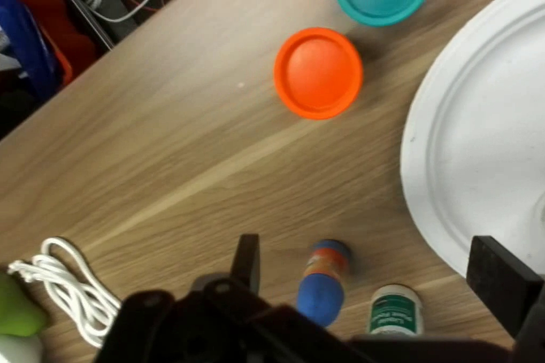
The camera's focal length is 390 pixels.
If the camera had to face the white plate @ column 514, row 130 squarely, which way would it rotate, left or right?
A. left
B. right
B. right
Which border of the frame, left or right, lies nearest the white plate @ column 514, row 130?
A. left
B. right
B. right
